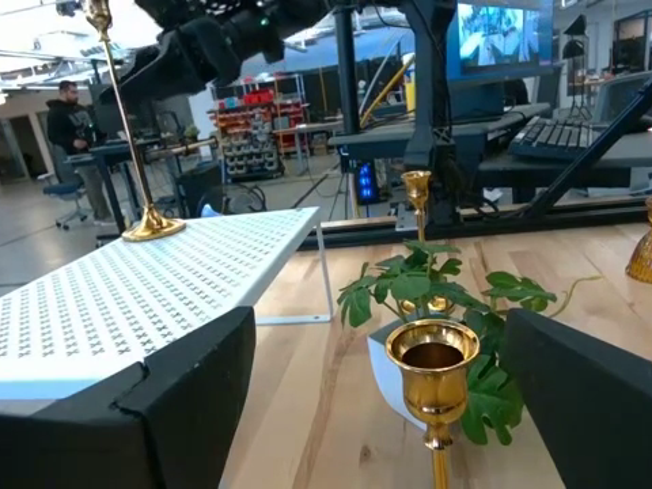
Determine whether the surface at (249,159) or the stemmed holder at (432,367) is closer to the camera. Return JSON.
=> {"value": "stemmed holder at (432,367)"}
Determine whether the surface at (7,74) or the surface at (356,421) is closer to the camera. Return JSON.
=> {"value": "surface at (356,421)"}
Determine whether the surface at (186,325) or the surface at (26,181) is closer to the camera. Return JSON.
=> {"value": "surface at (186,325)"}
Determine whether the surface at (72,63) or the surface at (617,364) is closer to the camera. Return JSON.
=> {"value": "surface at (617,364)"}
